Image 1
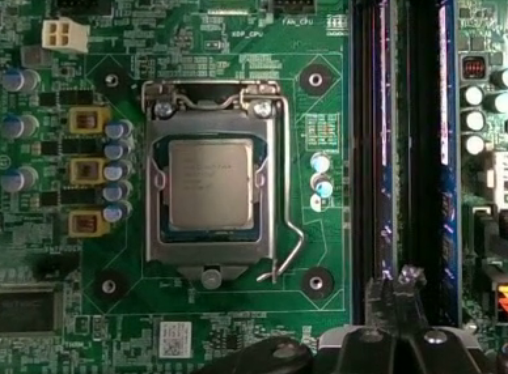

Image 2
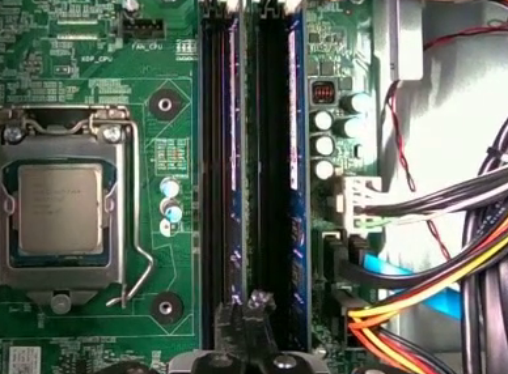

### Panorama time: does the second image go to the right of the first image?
yes

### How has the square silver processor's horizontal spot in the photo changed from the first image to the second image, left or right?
left

